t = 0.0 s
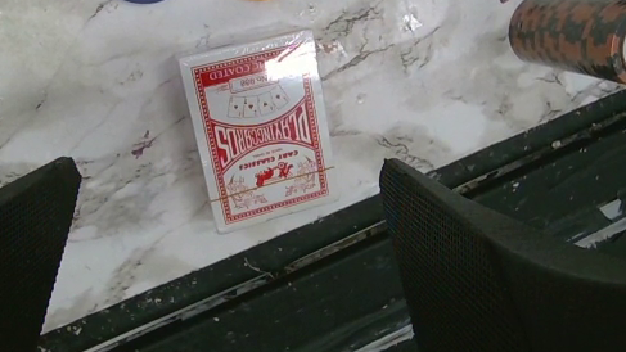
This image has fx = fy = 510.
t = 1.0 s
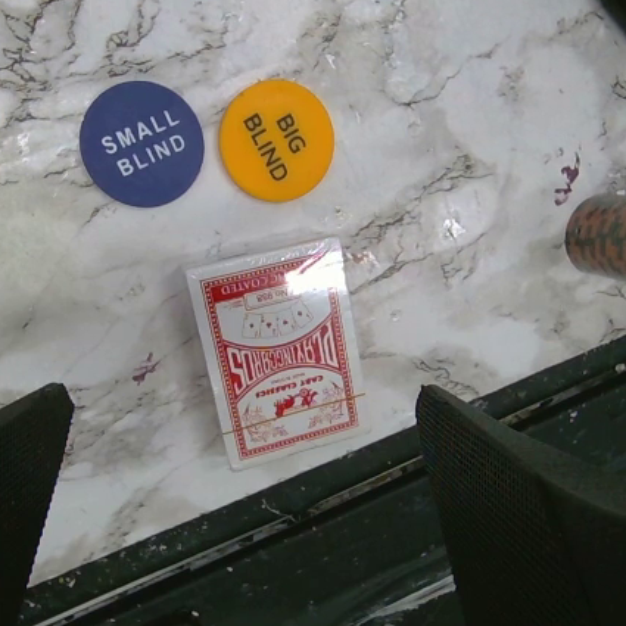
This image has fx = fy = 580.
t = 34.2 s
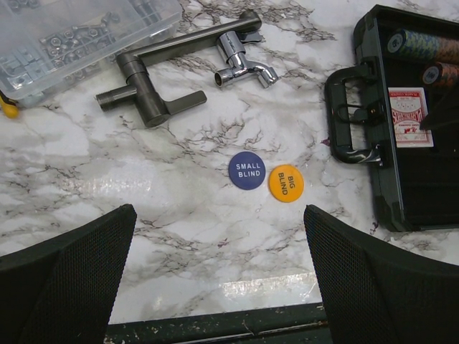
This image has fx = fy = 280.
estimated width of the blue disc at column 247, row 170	4.8 cm
